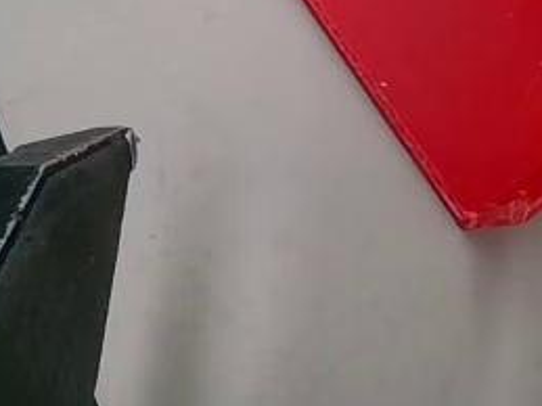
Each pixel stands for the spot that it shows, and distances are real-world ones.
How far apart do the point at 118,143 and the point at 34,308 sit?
0.032m

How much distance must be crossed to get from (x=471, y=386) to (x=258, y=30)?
0.298 feet

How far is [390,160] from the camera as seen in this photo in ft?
0.607

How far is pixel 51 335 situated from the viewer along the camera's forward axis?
0.251ft

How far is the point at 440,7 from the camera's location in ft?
0.615

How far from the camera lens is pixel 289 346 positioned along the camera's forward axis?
179 mm

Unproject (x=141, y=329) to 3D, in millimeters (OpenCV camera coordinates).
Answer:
(-26, 25, 177)

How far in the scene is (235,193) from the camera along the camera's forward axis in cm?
18.1

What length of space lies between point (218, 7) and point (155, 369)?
7.9cm

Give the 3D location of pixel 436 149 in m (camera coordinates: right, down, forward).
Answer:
(0.037, -0.012, 0.184)

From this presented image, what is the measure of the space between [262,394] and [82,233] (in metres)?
0.101

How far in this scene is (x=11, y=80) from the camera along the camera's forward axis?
0.180 metres

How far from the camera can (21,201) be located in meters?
0.072

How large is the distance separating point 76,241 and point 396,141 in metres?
0.115

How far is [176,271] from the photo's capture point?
178 mm

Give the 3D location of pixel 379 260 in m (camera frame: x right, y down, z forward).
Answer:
(0.024, 0.012, 0.183)

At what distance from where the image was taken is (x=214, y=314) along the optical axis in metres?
0.178

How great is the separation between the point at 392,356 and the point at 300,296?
0.024 meters
